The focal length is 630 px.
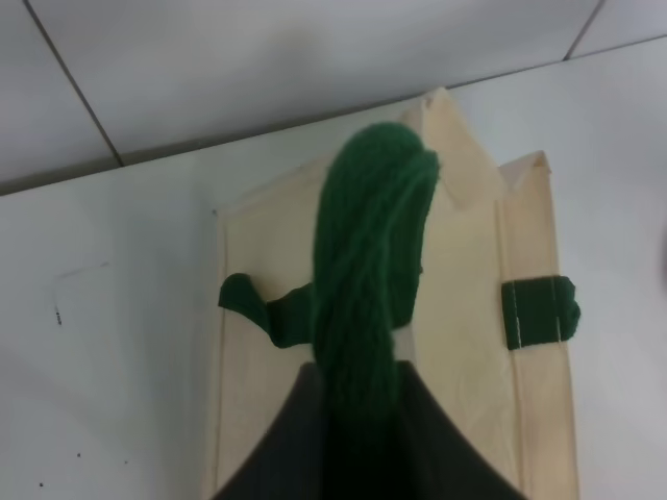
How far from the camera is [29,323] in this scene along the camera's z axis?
0.494 m

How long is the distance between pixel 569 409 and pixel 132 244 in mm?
365

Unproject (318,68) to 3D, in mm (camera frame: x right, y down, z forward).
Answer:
(-17, -153, 522)

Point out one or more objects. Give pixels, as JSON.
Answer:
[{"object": "green strap", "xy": [365, 280]}, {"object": "bag", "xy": [458, 311]}]

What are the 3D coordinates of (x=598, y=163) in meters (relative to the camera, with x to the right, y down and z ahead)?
(0.225, -0.079, 0.553)

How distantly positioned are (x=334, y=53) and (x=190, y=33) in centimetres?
11.7

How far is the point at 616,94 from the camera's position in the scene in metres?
0.574

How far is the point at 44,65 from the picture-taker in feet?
1.463

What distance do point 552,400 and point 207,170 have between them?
0.332 meters

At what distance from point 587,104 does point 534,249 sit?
16.1 cm

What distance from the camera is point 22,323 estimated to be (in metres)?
0.494

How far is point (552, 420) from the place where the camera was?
18.47 inches

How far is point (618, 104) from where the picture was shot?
571 mm

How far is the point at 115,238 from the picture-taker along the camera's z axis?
51.8 centimetres

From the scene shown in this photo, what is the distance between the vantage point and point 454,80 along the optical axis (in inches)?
23.01
